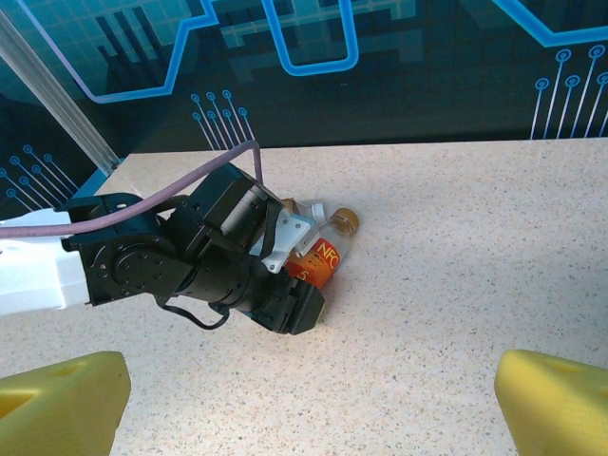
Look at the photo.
What about the orange-red label, within 30 cm of the jaw tips?
[A] Yes [B] No
Answer: B
